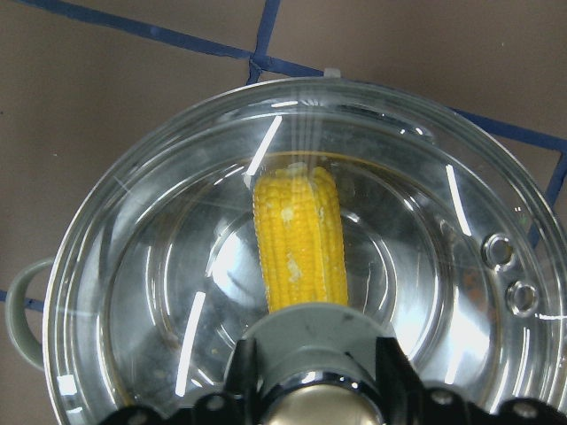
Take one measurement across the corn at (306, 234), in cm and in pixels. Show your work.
True size ≈ 4.9 cm
Edge pixels: (258, 240), (341, 231)
Size in the image = √((341 − 258)² + (240 − 231)²) = 83 px
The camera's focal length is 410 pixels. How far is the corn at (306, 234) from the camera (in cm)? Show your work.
Distance = focal length × true size ÷ size in the image = 410 × 4.9 ÷ 83 = 24.2 cm
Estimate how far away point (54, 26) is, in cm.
30.0
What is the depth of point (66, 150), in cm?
32.0
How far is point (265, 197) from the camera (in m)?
0.23
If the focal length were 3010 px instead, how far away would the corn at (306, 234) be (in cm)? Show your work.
Distance = focal length × true size ÷ size in the image = 3010 × 4.9 ÷ 83 = 177.7 cm
